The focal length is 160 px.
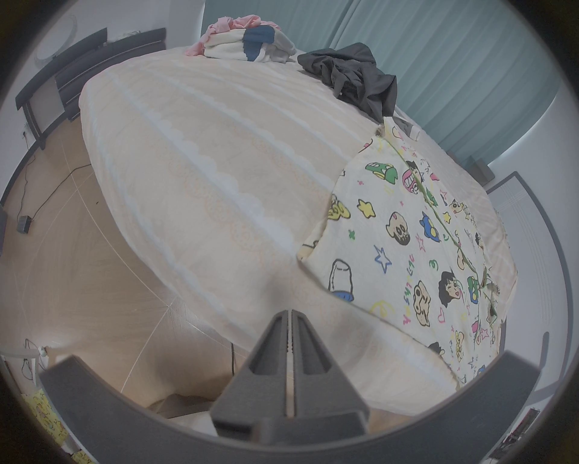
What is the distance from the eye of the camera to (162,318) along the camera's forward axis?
14.32 inches

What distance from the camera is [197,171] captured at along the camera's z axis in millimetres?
116

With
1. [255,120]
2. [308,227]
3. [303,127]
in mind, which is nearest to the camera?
[308,227]

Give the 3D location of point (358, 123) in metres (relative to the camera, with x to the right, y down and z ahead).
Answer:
(0.145, -0.226, 0.267)

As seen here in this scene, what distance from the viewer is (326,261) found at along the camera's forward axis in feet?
0.386

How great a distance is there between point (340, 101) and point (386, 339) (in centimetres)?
45.6

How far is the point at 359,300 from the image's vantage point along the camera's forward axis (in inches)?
4.47

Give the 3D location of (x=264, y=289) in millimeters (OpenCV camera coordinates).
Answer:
(-17, 39, 103)

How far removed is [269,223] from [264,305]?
59mm

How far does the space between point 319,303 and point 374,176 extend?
0.529ft

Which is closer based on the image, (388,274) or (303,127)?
(388,274)

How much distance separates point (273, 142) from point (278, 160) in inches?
1.16

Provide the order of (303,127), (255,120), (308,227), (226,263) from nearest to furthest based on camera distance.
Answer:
(226,263)
(308,227)
(255,120)
(303,127)

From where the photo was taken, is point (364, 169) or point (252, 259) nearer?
point (252, 259)

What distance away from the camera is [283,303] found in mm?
103

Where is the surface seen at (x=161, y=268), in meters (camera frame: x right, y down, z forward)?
(-0.132, 0.038, 0.133)

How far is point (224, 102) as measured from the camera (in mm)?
168

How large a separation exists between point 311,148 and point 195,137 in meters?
0.128

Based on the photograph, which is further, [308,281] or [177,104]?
[177,104]

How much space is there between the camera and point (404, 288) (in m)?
0.132

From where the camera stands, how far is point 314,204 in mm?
135

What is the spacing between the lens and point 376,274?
0.127 m

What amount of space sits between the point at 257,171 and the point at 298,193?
4.2 cm
